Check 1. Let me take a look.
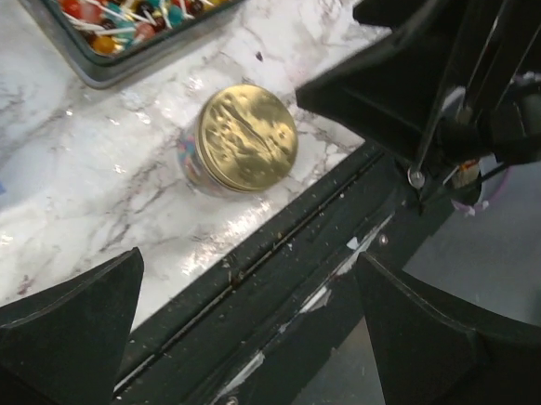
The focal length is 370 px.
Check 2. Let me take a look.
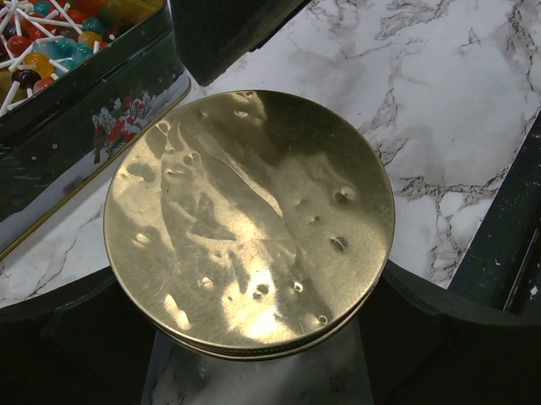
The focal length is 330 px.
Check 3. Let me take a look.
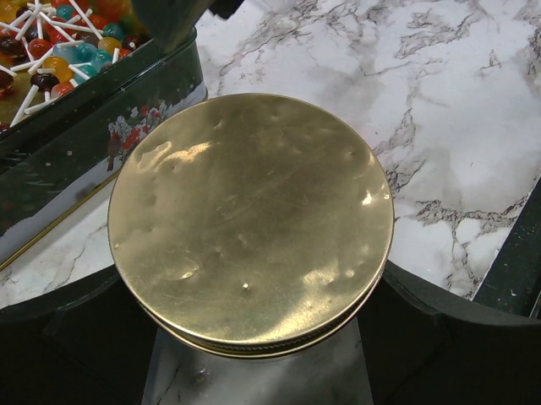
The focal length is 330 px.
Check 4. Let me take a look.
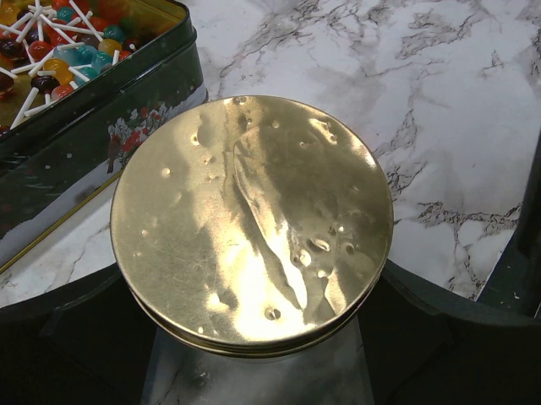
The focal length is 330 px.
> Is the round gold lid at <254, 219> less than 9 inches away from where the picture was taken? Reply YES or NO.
YES
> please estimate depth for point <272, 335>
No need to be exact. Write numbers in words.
Three inches
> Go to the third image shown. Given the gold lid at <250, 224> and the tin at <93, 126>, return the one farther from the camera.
The tin
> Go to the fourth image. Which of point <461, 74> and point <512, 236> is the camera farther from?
Point <461, 74>
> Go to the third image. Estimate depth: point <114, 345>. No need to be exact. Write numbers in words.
Four inches
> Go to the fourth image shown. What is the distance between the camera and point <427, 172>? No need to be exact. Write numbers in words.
Seven inches
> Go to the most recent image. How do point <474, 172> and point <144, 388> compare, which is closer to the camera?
Point <144, 388>
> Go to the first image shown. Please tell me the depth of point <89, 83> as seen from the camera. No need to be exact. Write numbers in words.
Eleven inches
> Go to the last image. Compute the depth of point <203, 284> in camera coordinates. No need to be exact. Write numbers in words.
Three inches
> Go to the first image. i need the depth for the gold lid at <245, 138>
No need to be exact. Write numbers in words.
Eleven inches
